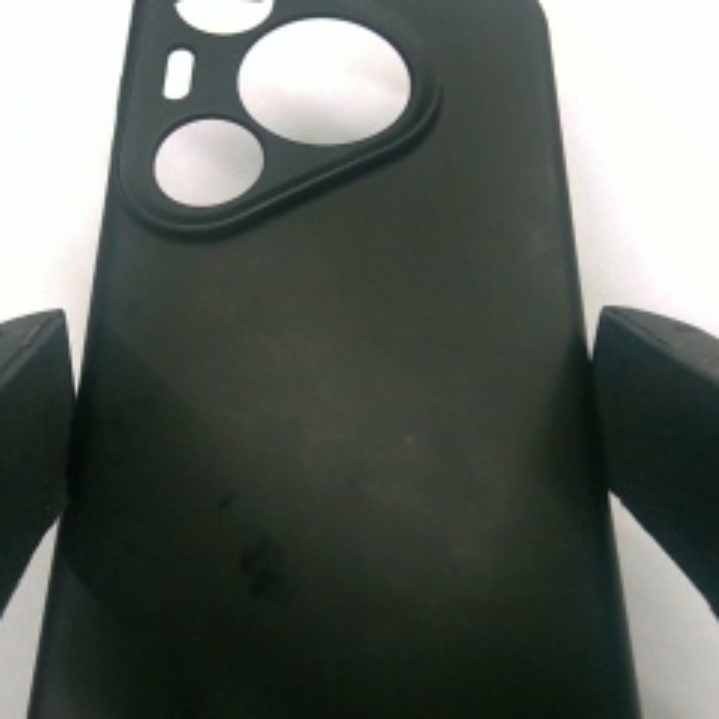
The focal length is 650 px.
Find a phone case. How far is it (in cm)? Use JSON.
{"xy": [334, 555], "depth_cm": 8.3}
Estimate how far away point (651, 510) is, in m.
0.083
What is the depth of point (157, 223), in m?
0.095
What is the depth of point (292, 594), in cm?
8.2
